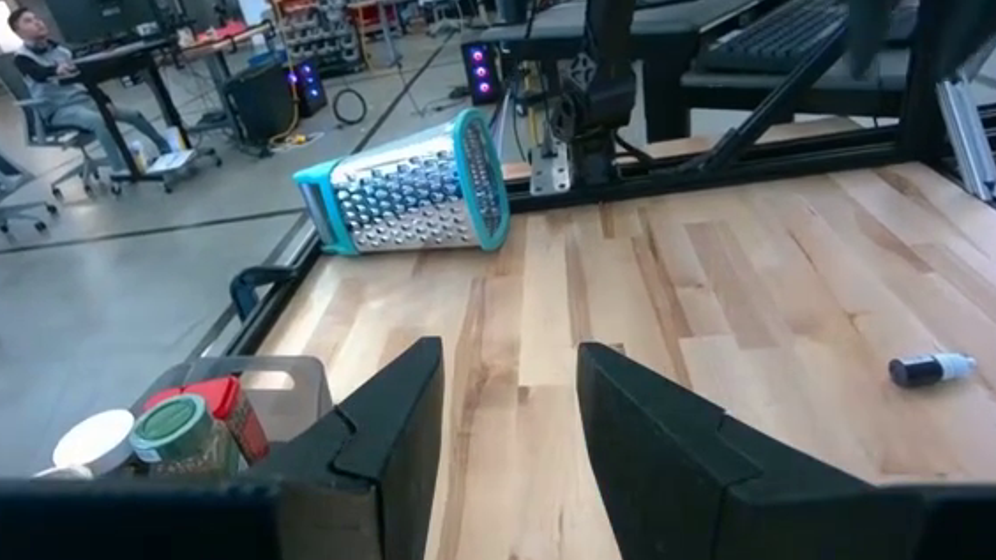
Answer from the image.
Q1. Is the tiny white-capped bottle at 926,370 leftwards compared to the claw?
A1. no

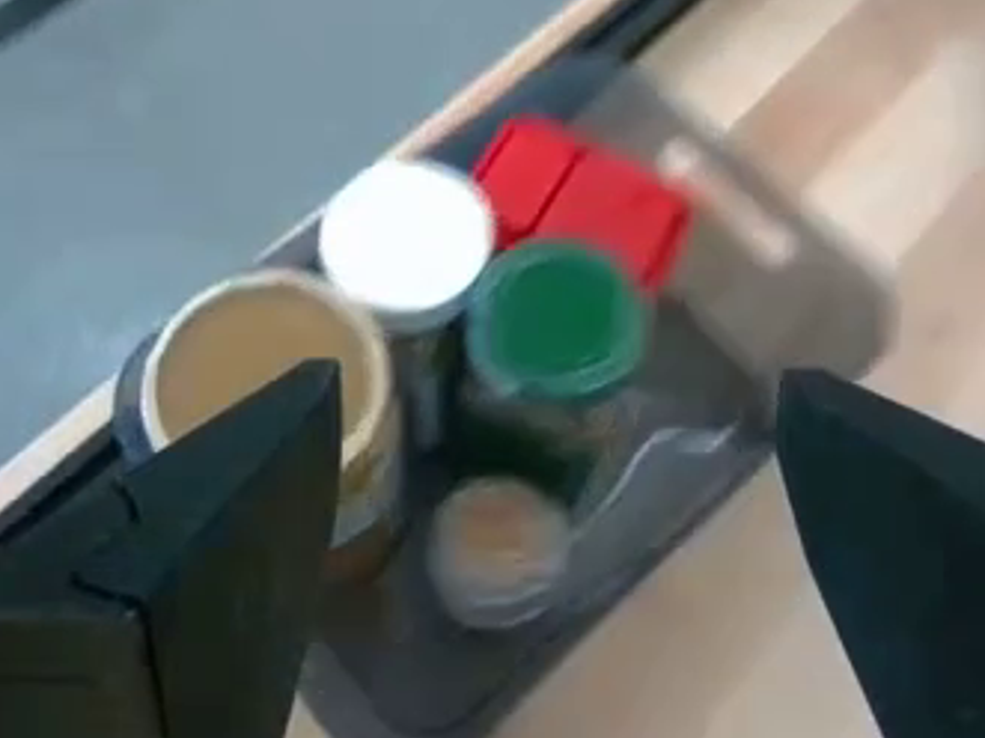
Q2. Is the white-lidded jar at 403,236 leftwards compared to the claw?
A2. yes

